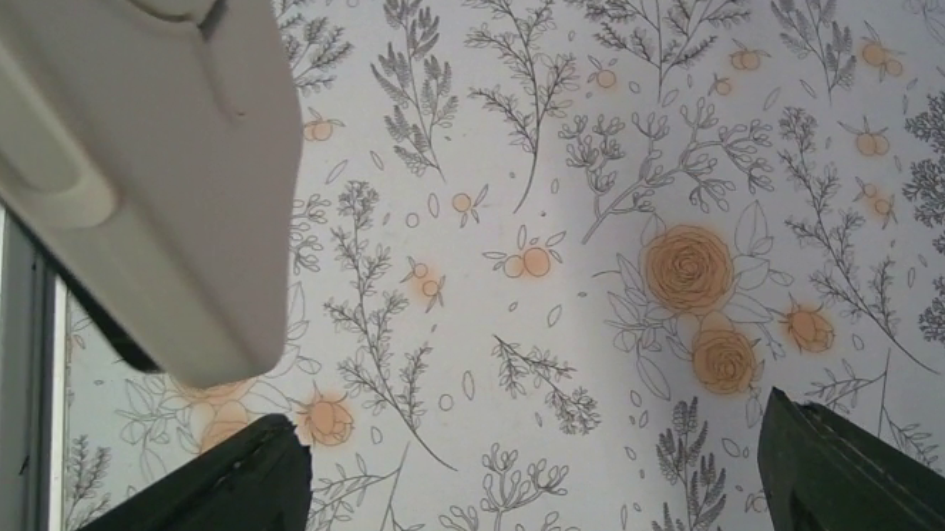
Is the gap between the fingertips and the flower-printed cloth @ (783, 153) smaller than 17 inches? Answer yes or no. yes
